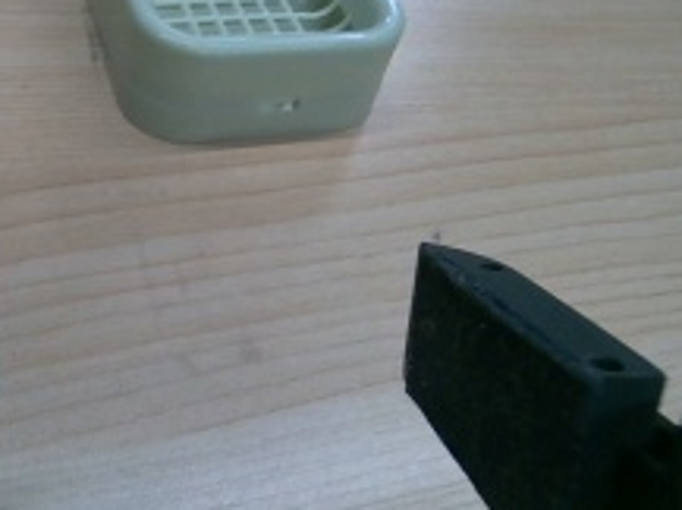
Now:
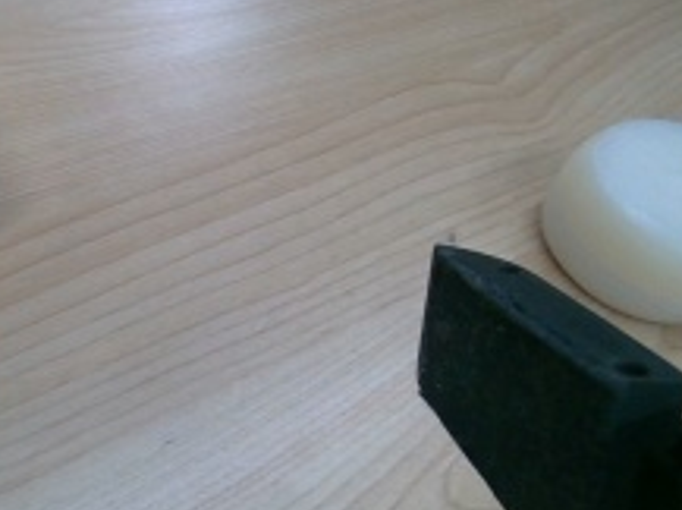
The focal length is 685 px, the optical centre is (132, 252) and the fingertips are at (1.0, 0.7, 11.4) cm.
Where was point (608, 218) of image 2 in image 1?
out of view
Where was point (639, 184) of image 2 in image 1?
out of view
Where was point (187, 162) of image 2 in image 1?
[564, 113]
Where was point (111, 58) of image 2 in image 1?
[476, 1]
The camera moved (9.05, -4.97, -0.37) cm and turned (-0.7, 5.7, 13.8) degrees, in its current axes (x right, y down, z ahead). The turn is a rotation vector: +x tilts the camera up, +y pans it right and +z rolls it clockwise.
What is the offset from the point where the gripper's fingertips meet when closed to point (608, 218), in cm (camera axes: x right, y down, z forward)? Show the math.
In image 1: out of view, so can't triangulate
Estimated depth ≈ 20.6 cm
Right of the camera ≈ 14.5 cm
Down from the camera ≈ -1.0 cm
From the fingertips = (right, down, depth) - fingertips = (14.5, -1.0, 20.6) - (1.0, 0.7, 11.4) = (13.5, -1.7, 9.2) cm
Would closing now pinch that exact spot? no
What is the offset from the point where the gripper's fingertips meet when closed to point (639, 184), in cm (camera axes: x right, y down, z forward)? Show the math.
In image 1: out of view, so can't triangulate
Estimated depth ≈ 20.7 cm
Right of the camera ≈ 15.5 cm
Down from the camera ≈ -2.1 cm
From the fingertips = (right, down, depth) - fingertips = (15.5, -2.1, 20.7) - (1.0, 0.7, 11.4) = (14.5, -2.8, 9.3) cm
Would closing now pinch that exact spot? no
